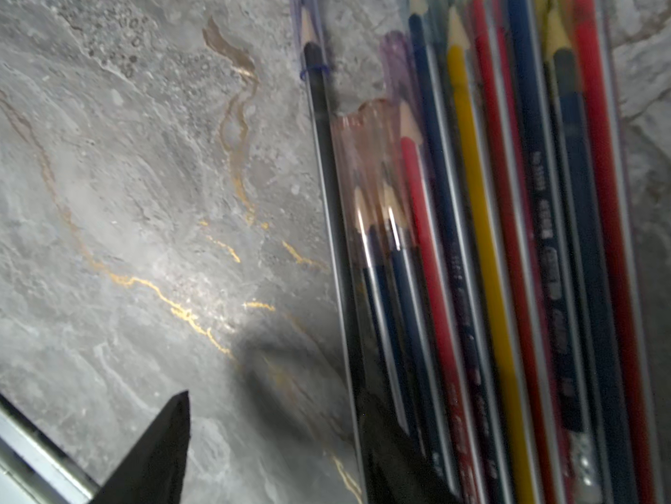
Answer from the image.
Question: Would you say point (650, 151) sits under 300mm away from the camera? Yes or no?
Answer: yes

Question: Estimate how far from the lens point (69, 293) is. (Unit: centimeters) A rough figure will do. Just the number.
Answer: 12

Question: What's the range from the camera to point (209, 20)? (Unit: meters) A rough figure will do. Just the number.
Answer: 0.11

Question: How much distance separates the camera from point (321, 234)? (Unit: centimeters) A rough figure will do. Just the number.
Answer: 12

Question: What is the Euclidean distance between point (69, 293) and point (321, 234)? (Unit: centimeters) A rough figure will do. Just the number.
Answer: 11

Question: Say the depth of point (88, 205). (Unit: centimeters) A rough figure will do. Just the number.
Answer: 11

